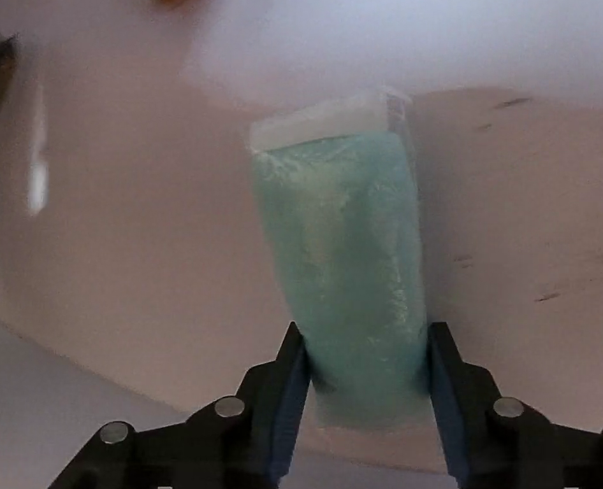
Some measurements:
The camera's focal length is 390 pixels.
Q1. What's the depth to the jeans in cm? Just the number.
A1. no jeans in view

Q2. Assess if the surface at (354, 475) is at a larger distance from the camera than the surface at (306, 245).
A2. yes

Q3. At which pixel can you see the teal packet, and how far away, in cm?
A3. (341, 230), 8.6 cm

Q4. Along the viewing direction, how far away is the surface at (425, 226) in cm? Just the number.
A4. 11.1

